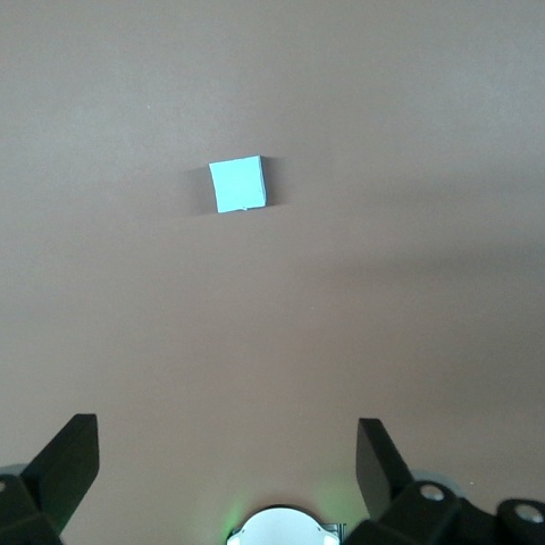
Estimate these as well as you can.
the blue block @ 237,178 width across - 6.1 cm
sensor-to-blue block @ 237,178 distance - 54.6 cm
